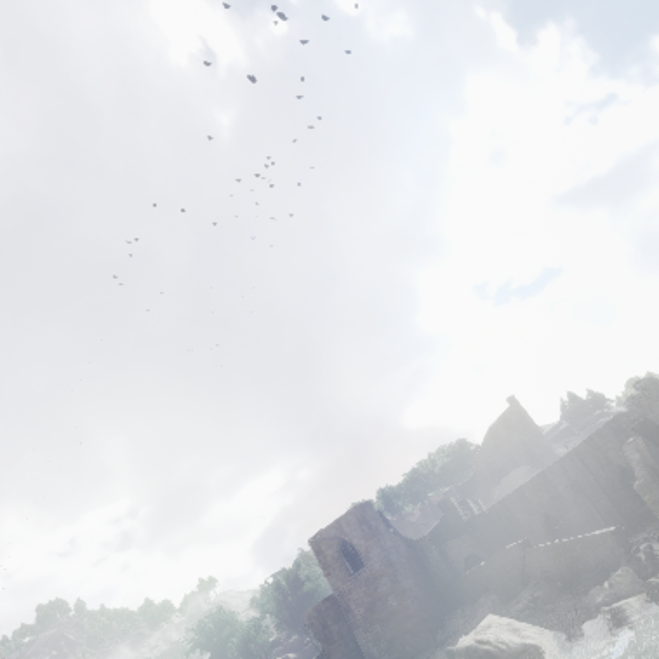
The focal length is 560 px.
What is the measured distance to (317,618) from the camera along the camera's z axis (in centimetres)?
4326

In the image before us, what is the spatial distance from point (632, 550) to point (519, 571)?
7.83 meters

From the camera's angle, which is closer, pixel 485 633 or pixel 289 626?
pixel 485 633

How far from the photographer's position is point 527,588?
106 feet

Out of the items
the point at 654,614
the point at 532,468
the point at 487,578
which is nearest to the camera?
the point at 654,614

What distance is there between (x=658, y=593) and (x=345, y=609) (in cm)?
2431

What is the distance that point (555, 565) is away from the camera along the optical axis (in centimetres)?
3110

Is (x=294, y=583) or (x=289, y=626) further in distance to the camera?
(x=294, y=583)

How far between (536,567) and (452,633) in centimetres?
794

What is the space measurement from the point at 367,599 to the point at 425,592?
14.2 ft

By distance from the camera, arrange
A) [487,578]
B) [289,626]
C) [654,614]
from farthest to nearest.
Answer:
[289,626] > [487,578] > [654,614]

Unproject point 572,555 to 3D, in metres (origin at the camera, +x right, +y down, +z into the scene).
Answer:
(13.57, 12.88, 30.00)

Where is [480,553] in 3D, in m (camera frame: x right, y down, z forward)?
(12.50, 18.93, 44.20)

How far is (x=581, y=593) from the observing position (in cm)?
2843

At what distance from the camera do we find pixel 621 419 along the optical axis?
37.3 meters

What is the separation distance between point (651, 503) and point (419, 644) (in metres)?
20.0

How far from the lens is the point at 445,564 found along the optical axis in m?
42.0

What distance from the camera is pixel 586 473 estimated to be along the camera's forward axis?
1548 inches

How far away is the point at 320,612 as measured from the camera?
142 feet

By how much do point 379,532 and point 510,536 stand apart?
12088 mm

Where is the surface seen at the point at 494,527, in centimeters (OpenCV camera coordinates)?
(1414, 1741, 4621)

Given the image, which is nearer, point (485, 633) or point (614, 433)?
point (485, 633)

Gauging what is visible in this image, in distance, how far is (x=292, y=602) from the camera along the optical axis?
2810 inches
